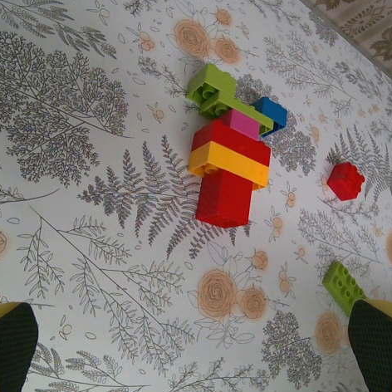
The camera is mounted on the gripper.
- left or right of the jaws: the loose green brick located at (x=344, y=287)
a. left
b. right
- b. right
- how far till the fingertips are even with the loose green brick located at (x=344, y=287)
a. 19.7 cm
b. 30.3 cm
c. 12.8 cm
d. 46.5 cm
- a. 19.7 cm
